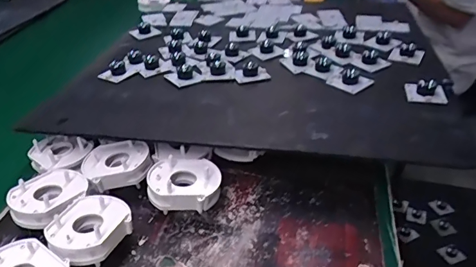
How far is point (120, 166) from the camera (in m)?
0.432
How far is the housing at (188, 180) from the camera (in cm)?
42.2
